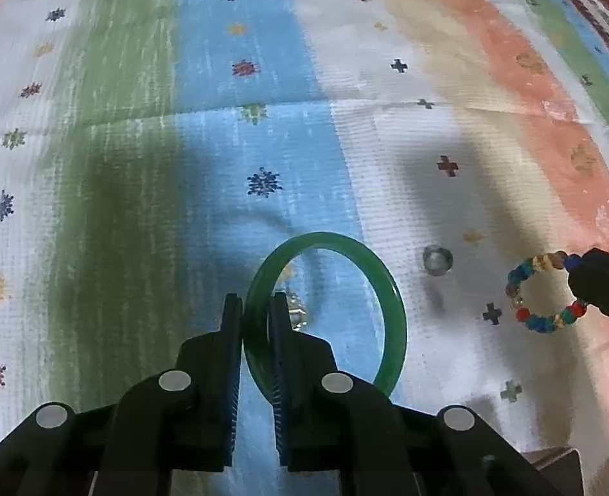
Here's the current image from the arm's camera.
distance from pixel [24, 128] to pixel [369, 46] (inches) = 12.3
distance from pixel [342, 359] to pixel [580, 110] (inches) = 16.2
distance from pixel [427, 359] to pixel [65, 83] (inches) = 13.6
